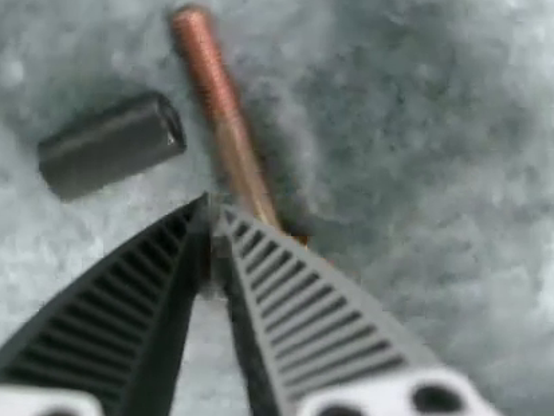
How long is the loose black sleeve at (109, 146) please? [metres] Round it. Return JSON.
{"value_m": 0.04}
Not the length, the width: how wide is the loose black sleeve at (109, 146)? [metres] Round it. Return JSON.
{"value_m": 0.02}
